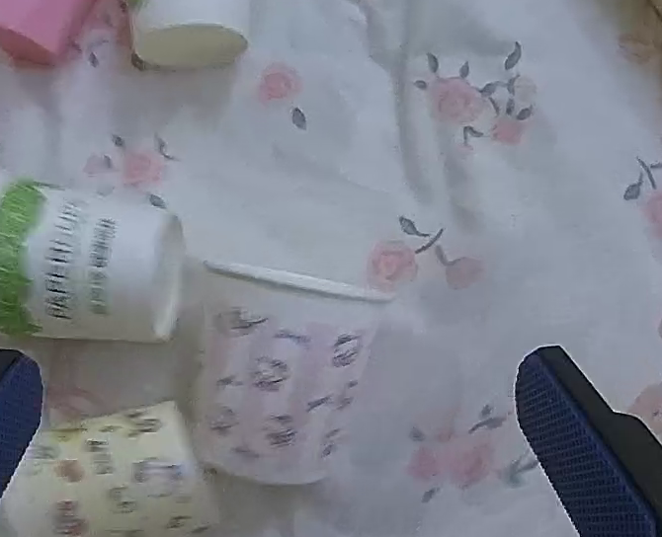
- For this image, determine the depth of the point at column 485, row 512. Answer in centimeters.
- 23.3 centimeters.
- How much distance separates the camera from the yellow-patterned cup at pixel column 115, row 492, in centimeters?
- 19.2 centimeters.
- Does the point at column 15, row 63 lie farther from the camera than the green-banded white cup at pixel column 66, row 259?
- Yes.
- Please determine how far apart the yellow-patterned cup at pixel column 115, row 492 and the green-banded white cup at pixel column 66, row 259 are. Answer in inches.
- 3.4 inches.
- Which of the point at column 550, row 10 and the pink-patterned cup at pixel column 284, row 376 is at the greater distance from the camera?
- The point at column 550, row 10.
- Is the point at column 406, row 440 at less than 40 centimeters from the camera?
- Yes.
